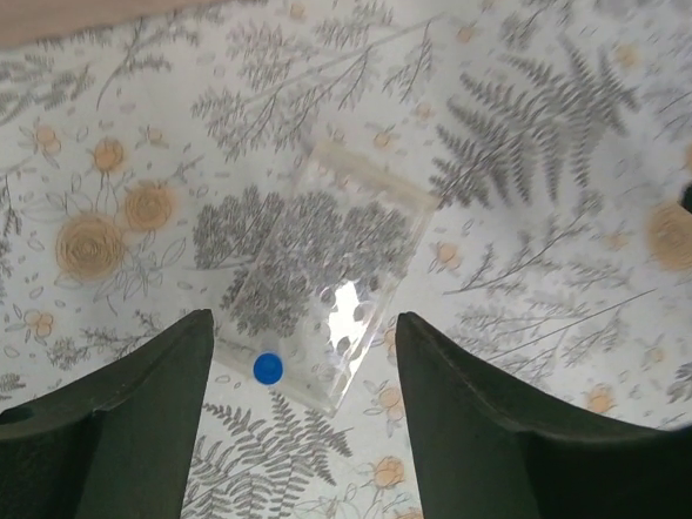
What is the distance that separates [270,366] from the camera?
211 millimetres

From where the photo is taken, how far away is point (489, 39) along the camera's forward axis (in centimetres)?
32.8

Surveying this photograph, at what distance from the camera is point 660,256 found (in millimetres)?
335

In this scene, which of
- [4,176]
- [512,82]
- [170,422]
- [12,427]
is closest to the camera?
[12,427]

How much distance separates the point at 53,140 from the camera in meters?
0.286

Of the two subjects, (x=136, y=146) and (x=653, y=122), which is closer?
(x=136, y=146)

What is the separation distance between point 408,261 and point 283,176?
0.300 feet

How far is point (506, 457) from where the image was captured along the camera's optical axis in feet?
0.223

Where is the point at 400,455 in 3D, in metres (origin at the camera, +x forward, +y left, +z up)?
(0.305, -0.032, -0.117)

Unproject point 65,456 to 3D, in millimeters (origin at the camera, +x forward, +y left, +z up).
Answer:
(58, 34, -24)

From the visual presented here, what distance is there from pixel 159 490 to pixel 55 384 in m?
0.227

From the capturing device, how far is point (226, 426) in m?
0.291

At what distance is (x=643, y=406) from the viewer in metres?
0.328

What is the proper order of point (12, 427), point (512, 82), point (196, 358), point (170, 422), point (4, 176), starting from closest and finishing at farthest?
point (12, 427), point (170, 422), point (196, 358), point (4, 176), point (512, 82)

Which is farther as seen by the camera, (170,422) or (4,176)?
(4,176)

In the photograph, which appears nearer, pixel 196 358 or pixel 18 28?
pixel 196 358

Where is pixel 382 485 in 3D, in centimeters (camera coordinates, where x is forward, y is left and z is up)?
(30.2, -2.1, -13.5)

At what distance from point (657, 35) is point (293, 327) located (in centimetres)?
30.6

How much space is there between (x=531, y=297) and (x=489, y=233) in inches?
1.89

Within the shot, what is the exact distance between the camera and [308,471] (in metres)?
0.296

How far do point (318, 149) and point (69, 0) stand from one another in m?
0.176

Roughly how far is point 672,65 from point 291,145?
0.258m

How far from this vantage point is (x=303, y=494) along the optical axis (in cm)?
29.5
